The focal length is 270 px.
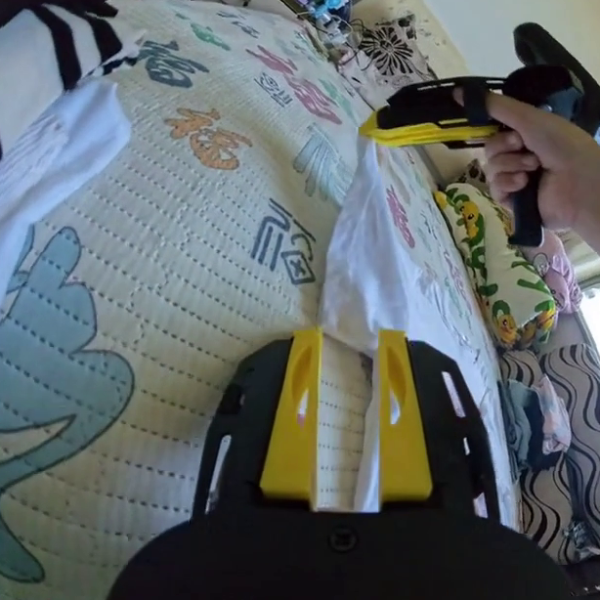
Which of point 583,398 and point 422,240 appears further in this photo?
point 583,398

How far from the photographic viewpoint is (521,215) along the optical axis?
17.4 centimetres

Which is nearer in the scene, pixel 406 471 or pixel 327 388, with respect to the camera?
pixel 406 471

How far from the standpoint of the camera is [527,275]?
95.7cm

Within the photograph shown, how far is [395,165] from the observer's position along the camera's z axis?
722 mm

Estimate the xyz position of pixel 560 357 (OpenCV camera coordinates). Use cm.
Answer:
(125.2, 25.9, 91.0)

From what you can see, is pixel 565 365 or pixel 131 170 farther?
pixel 565 365

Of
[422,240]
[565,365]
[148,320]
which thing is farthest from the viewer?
[565,365]

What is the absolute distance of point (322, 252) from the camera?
0.775ft

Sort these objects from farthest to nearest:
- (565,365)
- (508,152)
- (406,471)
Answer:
(565,365) > (508,152) > (406,471)

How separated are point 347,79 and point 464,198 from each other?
833mm

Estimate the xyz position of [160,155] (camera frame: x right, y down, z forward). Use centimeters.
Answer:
(-8.9, -8.9, 14.9)

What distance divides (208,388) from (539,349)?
1720mm

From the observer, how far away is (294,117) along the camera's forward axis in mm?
315

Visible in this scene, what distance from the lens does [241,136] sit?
216 millimetres

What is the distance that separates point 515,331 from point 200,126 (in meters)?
1.450

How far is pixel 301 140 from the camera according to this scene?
29.6cm

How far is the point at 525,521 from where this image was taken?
0.590 meters

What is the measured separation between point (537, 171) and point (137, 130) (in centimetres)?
29.0

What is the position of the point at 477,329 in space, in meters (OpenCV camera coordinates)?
(0.570, 0.090, 0.758)

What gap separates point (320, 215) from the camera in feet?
0.846

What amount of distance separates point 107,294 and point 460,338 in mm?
572

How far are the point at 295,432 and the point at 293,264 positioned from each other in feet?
0.468
